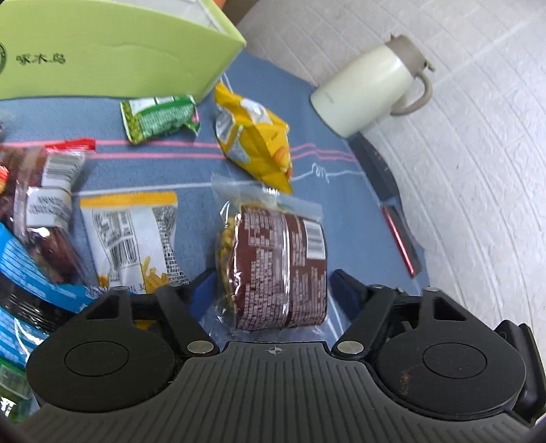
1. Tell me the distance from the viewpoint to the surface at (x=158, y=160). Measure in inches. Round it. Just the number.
7
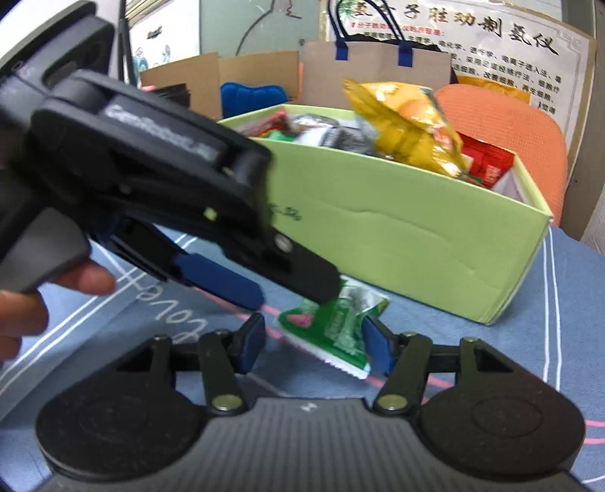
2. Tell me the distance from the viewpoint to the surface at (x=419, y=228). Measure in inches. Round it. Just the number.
6
